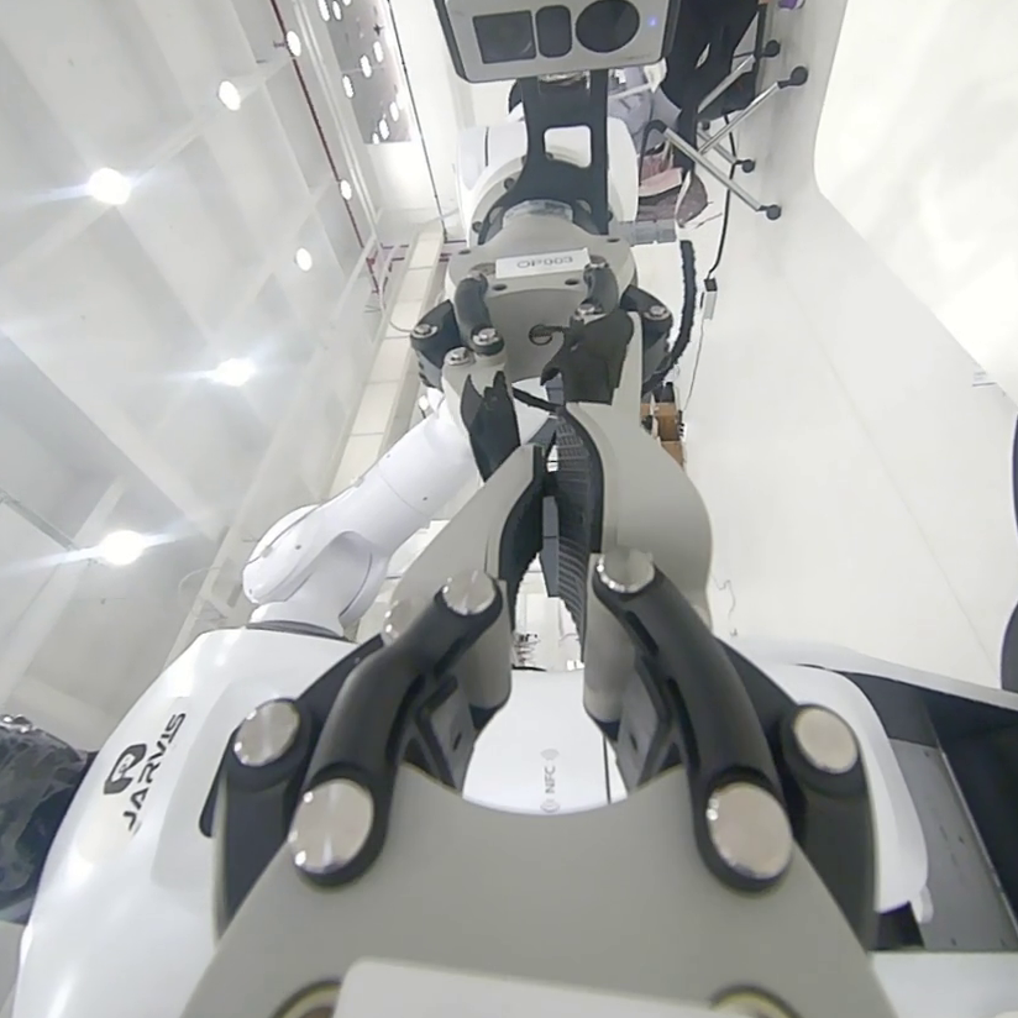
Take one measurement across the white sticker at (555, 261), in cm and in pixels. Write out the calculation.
Actual size: about 3.4 cm
Opposite edges: (496, 269), (588, 258)
Size in the image = sqrt((588 - 496)^2 + (269 - 258)^2) = 93 px
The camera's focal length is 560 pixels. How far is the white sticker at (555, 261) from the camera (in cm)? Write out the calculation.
Distance = focal length * actual size / size in the image = 560 * 3.4 / 93 = 20.5 cm
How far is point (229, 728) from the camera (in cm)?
40.5
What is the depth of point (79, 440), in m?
3.865
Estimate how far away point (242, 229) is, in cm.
503.8
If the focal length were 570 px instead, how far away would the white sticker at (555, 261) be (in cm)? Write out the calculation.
Distance = focal length * actual size / size in the image = 570 * 3.4 / 93 = 20.8 cm
